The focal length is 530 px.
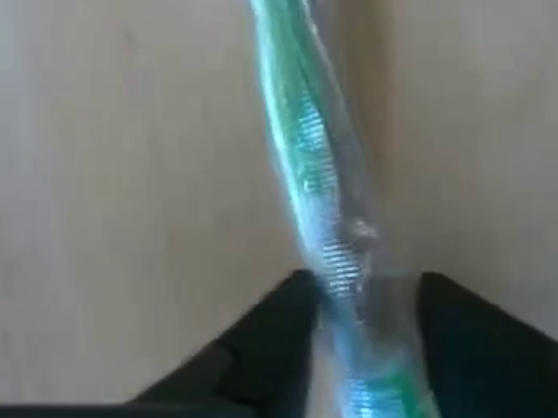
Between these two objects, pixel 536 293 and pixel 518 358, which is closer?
pixel 518 358

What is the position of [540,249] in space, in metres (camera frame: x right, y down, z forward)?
(0.051, 0.008, 0.099)

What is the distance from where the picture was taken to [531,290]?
0.100 meters

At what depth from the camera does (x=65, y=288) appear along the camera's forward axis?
0.315ft

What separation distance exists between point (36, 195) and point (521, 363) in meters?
0.082

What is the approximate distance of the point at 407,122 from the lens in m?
0.097

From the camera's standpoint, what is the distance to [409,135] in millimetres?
97

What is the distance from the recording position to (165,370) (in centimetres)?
9.7

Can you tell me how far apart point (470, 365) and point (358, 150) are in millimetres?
40

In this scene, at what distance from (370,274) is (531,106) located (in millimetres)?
45

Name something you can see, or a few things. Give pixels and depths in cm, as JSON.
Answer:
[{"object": "wrapped toothbrush", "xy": [311, 191], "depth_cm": 9.2}]

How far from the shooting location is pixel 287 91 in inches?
3.58

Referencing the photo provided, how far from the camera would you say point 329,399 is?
0.096 m

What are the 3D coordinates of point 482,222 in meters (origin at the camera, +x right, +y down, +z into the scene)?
(0.039, 0.002, 0.099)

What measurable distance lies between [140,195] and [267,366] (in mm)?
41

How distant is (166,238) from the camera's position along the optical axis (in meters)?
0.095

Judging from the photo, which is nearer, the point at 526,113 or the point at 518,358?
the point at 518,358

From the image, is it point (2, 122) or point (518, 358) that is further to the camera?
point (2, 122)
